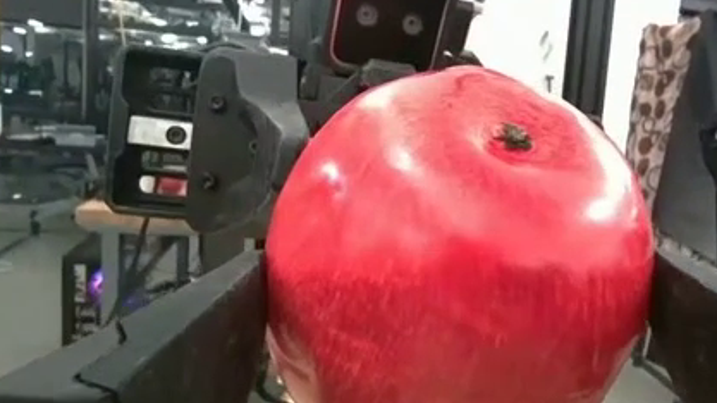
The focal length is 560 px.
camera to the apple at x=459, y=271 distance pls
8.6 centimeters
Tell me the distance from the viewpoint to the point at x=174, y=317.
8.0 centimeters
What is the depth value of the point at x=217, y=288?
9.1 centimeters
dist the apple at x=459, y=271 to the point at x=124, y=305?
211.6 centimeters
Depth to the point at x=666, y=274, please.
9.3 centimeters
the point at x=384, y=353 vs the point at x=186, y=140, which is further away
the point at x=186, y=140
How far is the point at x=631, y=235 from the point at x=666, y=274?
0.9 centimeters
